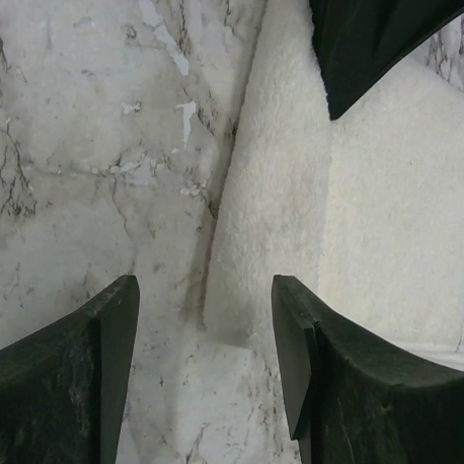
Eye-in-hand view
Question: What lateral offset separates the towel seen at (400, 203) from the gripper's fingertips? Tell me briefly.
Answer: Estimate: 0.105 m right.

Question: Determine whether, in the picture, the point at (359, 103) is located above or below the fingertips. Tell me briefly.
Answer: The point at (359, 103) appears above the fingertips in the picture.

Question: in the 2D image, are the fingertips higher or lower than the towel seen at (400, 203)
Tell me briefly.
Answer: In the 2D image, the fingertips appear lower than the towel seen at (400, 203).

